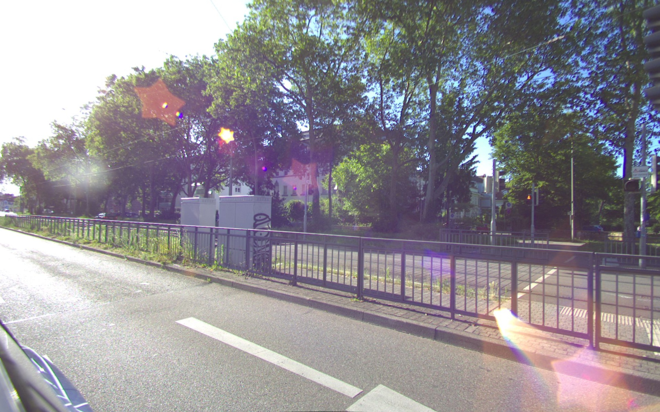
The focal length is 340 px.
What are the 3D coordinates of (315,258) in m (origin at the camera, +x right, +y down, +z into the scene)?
(-0.30, 1.65, 10.84)

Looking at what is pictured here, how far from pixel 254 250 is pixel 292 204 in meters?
45.1

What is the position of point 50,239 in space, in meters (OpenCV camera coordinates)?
(-12.92, 1.59, 16.17)

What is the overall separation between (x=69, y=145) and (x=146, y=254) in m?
66.9

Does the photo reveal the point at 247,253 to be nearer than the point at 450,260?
Yes

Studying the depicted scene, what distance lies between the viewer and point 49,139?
61229 mm

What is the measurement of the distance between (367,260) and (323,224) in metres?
17.4

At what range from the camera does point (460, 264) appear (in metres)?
10.4

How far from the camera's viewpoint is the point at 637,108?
16.2 m

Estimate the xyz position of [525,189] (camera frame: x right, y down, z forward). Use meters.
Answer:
(22.40, -1.68, 38.30)

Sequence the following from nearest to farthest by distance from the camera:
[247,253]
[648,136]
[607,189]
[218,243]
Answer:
[247,253]
[218,243]
[648,136]
[607,189]

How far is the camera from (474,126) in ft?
77.9

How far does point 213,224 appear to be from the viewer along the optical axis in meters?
9.28

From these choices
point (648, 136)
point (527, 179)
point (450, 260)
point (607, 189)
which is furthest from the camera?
point (607, 189)

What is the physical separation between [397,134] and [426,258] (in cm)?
1858

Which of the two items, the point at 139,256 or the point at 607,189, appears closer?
the point at 139,256

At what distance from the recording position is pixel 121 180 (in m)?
56.9

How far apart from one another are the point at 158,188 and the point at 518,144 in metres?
50.4

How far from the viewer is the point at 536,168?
118ft

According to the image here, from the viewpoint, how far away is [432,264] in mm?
9960

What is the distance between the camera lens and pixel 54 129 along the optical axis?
6184cm

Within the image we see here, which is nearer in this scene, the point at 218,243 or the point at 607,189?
the point at 218,243

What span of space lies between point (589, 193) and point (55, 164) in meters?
83.5
